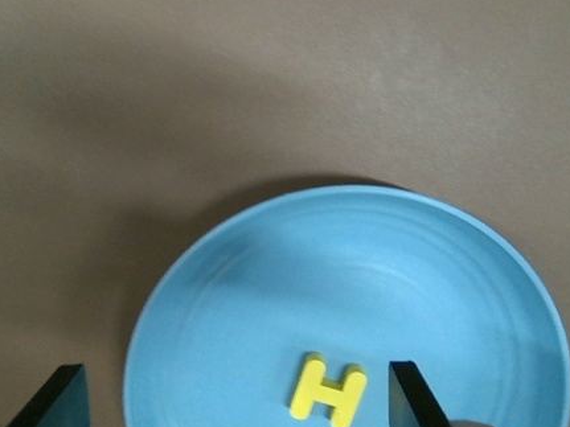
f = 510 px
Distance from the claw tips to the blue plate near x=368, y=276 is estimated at 9.1 centimeters.
